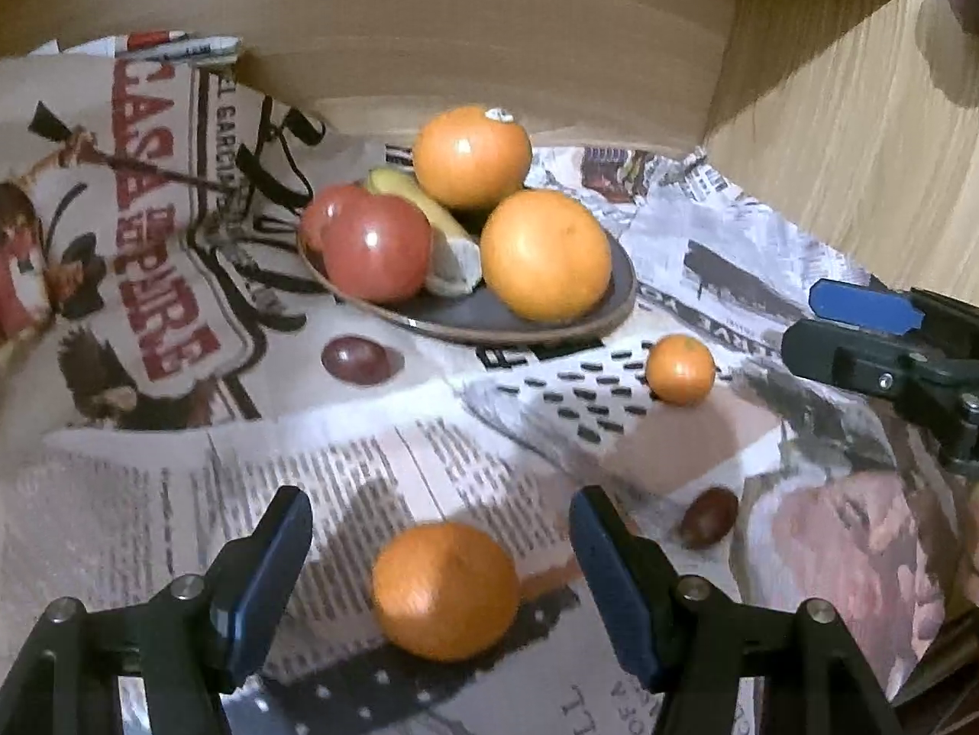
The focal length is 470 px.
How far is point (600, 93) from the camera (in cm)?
39.6
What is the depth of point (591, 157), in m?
0.438
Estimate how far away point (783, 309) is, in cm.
29.2
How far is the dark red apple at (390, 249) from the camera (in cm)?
19.6
